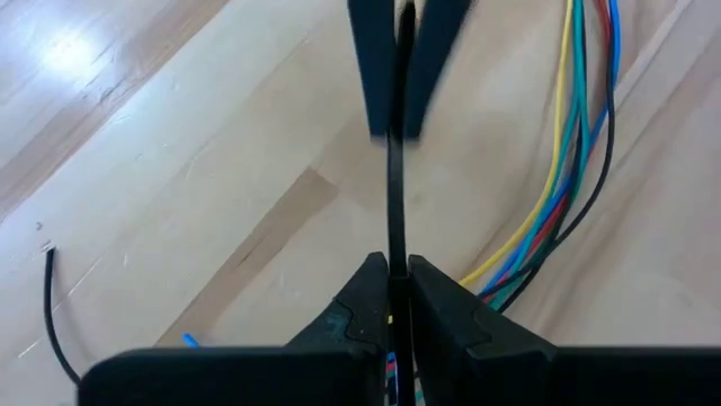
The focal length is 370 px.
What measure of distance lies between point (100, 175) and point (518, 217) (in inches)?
7.90

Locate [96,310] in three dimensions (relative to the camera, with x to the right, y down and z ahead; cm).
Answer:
(-12.0, 4.6, 16.2)

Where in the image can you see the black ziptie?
[393, 179]

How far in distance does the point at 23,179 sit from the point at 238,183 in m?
0.103

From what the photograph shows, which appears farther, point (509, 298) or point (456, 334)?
point (509, 298)

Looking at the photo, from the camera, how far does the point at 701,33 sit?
19.1 centimetres

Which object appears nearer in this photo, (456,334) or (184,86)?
(456,334)

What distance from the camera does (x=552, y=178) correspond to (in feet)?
0.574

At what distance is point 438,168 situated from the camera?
0.176m

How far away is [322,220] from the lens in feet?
0.560

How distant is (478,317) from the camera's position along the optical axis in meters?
0.067

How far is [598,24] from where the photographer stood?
192mm

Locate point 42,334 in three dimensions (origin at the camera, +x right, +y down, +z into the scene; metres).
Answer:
(-0.142, 0.056, 0.159)

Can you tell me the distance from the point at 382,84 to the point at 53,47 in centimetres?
19.6

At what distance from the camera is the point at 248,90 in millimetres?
183

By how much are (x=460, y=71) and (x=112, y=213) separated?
0.602 ft

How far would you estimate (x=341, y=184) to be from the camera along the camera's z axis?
174 millimetres
